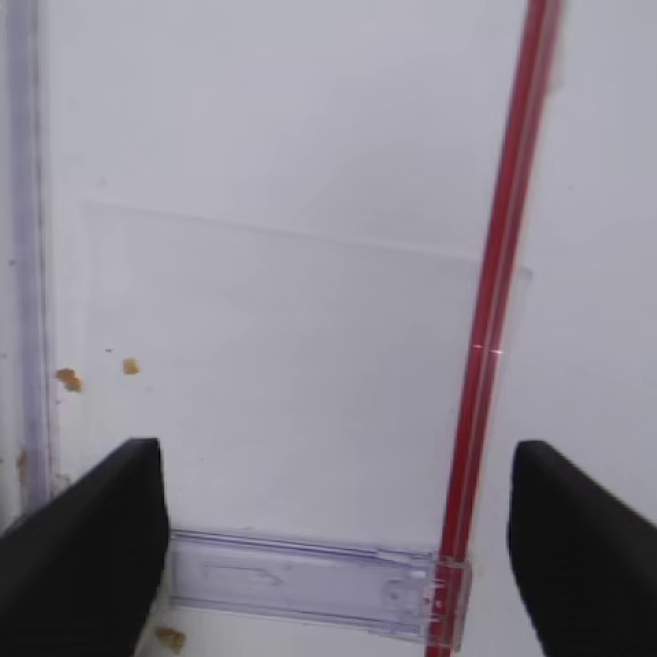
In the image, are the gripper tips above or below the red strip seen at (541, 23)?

Below

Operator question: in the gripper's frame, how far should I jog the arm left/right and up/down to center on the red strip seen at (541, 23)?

Right: 62mm / up: 79mm

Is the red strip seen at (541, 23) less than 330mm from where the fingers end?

Yes

